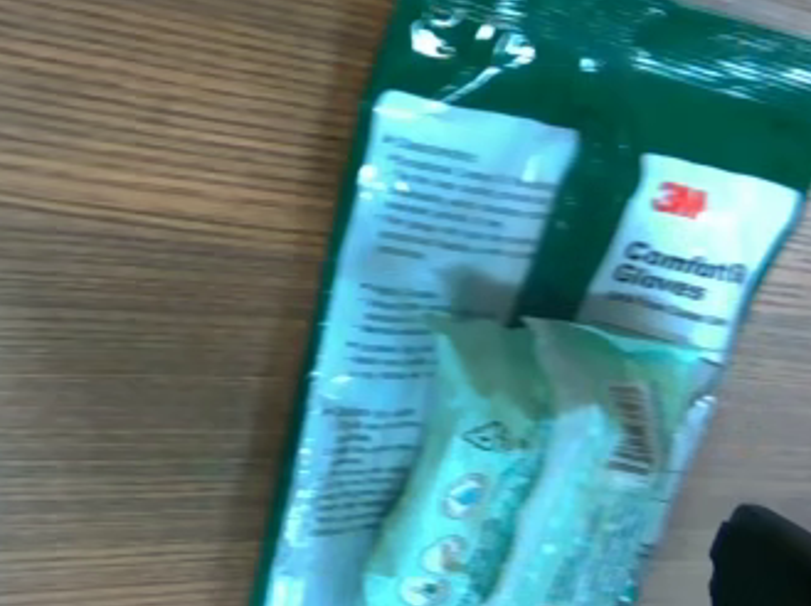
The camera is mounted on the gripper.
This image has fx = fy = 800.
- With respect to the picture, does the pale green packet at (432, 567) head down or up to reach the barcode?
- Up
- To bring the package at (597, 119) to the pale green packet, is the motion to the right or to the left in the image?
- Left
- in the photo, which way should the gripper shift sideways to get out of the way of the barcode?
- Left
